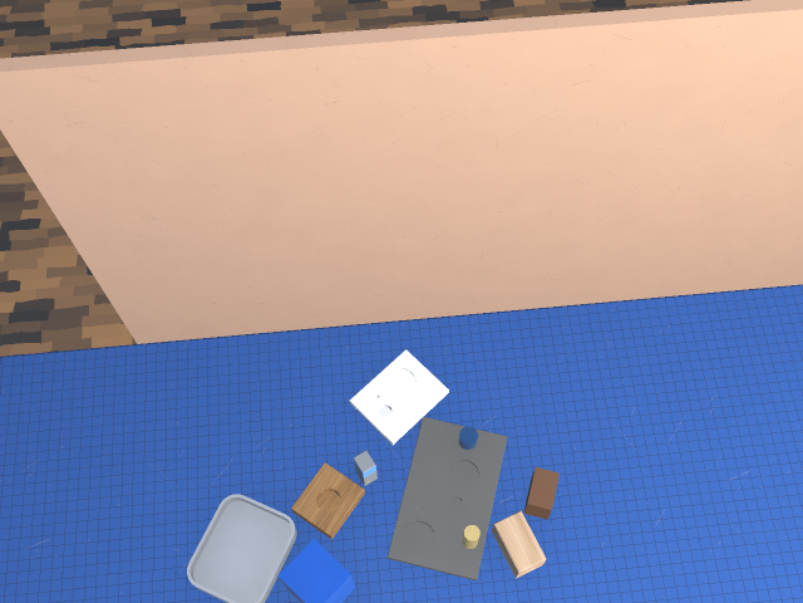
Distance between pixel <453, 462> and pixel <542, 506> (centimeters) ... 11 centimetres
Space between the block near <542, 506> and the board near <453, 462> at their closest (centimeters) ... 3 centimetres
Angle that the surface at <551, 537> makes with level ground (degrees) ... 0 deg
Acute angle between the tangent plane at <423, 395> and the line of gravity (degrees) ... 90 deg
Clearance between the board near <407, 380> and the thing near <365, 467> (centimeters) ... 3 centimetres
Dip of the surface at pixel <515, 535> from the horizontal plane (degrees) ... 0 deg
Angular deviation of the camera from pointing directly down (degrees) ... 26 deg
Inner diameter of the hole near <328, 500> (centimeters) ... 3 centimetres
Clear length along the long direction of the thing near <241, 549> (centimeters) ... 10 centimetres
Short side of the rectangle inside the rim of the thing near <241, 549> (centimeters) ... 8 centimetres
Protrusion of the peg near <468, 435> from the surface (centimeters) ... 2 centimetres
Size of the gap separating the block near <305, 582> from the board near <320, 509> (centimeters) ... 2 centimetres
